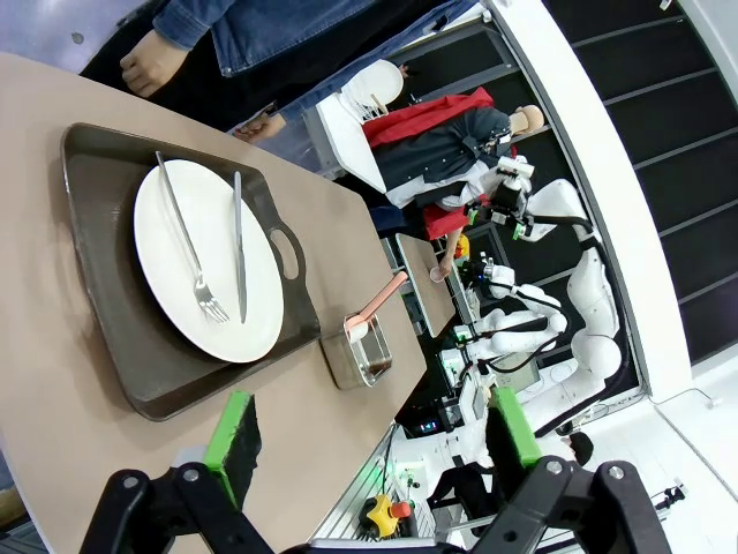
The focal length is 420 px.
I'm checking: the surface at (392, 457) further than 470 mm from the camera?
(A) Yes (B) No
(A)
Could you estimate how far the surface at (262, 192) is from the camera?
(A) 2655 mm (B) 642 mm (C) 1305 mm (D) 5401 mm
(B)
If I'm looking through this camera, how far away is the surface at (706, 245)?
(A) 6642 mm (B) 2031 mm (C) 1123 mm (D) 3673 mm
(D)
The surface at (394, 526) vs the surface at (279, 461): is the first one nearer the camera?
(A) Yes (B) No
(B)
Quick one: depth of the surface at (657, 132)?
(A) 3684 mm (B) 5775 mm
(A)
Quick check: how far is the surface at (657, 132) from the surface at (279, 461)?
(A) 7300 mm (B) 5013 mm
(B)
